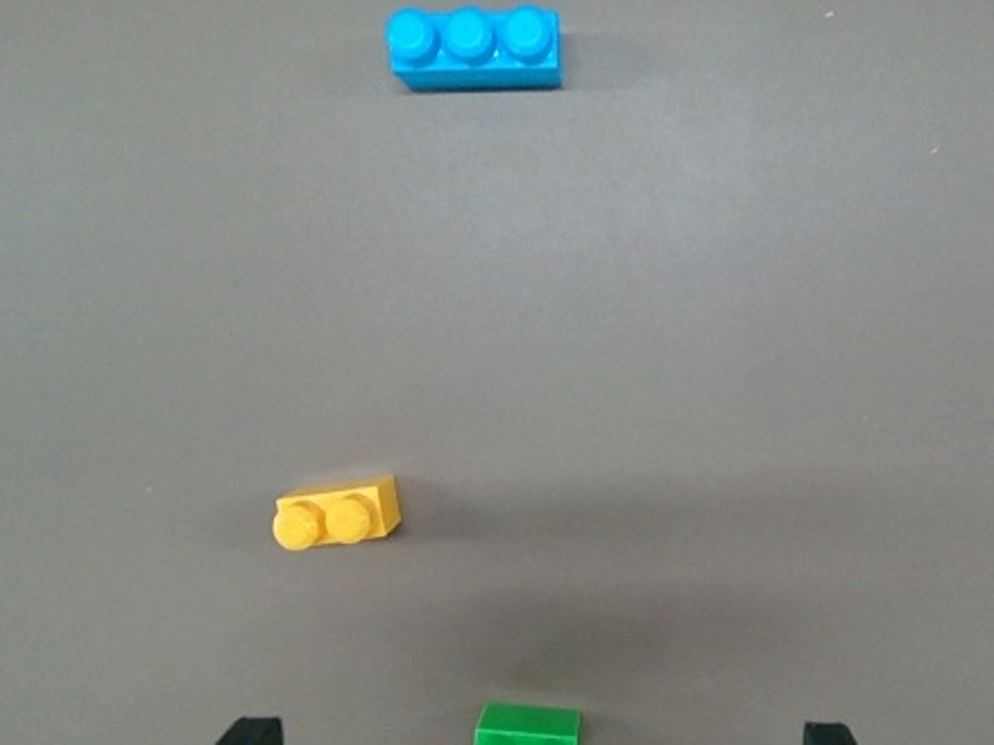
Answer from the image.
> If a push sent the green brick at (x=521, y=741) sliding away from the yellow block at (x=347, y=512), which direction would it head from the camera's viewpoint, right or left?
right
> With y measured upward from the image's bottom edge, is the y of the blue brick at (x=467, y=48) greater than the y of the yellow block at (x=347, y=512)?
yes
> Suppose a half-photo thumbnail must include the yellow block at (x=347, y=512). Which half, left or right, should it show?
left
